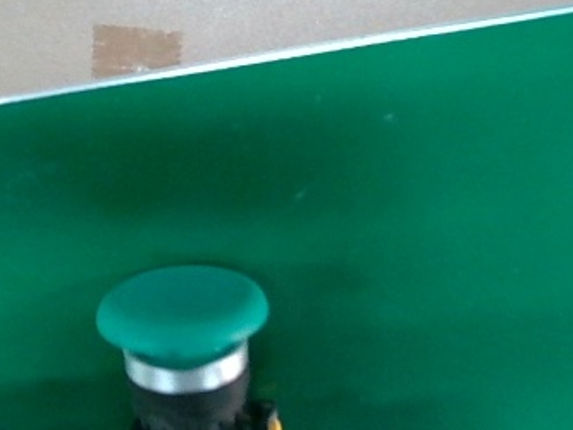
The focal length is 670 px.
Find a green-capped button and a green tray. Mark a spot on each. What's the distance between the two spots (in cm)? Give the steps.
Green-capped button: pixel (178, 317), depth ≈ 15.3 cm
Green tray: pixel (515, 234), depth ≈ 16.4 cm
Offset across the image ≈ 8.4 cm
Depth offset = 16.4 - 15.3 = 1.1 cm
Distance = √(offset across the image² + depth offset²) = √(8.4² + 1.1²) = 8.5 cm
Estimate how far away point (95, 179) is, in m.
0.159
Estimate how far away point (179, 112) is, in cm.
15.6
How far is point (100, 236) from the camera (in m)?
0.163
